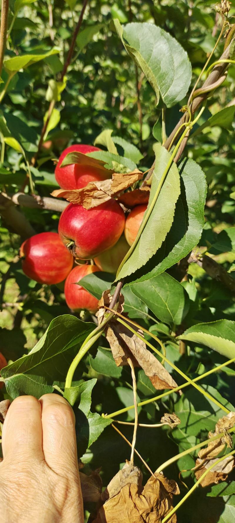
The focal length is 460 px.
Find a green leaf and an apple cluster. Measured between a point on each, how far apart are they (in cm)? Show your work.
Green leaf: at (157, 215), depth ≈ 27.9 cm
Apple cluster: at (81, 238), depth ≈ 33.3 cm
Offset in the image plane ≈ 5.2 cm
Depth offset = 33.3 - 27.9 = 5.4 cm
Distance = √(offset in the image plane² + depth offset²) = √(5.2² + 5.4²) = 7.5 cm
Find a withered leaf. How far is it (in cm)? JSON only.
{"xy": [100, 190], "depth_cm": 31.4}
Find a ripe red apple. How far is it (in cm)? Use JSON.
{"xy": [91, 228], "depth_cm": 32.6}
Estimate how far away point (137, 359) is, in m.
0.28
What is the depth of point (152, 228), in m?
0.28
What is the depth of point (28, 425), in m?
0.26
